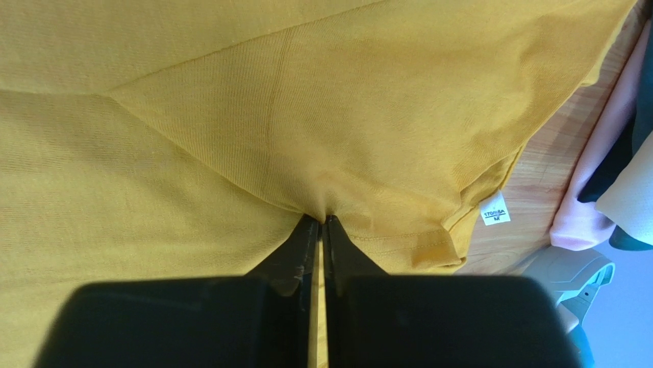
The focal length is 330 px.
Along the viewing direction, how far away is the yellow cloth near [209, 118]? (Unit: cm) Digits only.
10.4

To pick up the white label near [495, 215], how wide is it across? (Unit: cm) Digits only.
1.5

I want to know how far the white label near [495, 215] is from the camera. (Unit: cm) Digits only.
19.4

